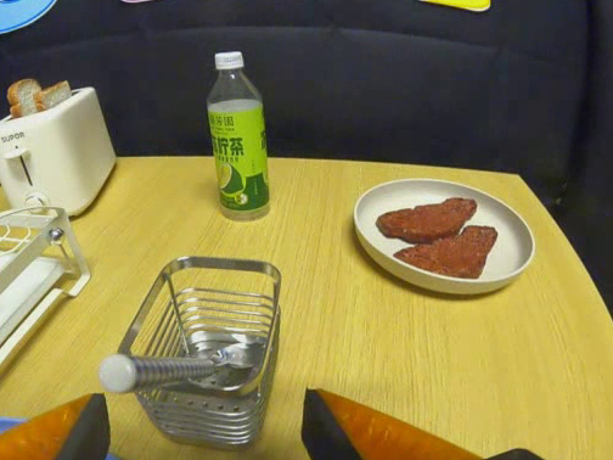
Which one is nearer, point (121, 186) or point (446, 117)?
point (121, 186)

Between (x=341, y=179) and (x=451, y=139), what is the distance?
0.928 feet

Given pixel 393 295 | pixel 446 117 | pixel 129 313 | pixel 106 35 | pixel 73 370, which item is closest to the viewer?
pixel 73 370

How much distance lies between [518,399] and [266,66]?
0.615 m

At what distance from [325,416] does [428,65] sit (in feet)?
2.159

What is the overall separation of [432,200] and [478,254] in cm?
13.0

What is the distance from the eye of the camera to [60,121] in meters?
0.398

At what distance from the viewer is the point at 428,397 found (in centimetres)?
25.3

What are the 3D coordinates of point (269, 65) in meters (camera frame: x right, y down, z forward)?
(-0.047, -0.310, 0.604)

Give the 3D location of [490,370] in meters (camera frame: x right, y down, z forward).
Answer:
(0.152, 0.121, 0.273)

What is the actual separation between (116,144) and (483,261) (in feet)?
2.139

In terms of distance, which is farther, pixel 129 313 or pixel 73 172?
pixel 73 172

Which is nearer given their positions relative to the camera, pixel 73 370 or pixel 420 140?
pixel 73 370

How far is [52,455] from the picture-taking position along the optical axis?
0.254 feet

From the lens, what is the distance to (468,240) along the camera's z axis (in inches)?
15.75

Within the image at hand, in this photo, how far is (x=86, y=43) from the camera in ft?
1.814

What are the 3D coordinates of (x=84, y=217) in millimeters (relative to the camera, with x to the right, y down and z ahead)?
(-288, -21, 463)

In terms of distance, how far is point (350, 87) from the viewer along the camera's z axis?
0.632 m

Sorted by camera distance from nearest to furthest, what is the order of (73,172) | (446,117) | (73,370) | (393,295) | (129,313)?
(73,370), (129,313), (393,295), (73,172), (446,117)

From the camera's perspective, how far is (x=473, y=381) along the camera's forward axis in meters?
0.264

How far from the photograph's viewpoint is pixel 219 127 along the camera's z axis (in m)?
0.398

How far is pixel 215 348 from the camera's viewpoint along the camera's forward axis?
0.272 metres

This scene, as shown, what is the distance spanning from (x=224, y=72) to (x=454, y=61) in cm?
44.0
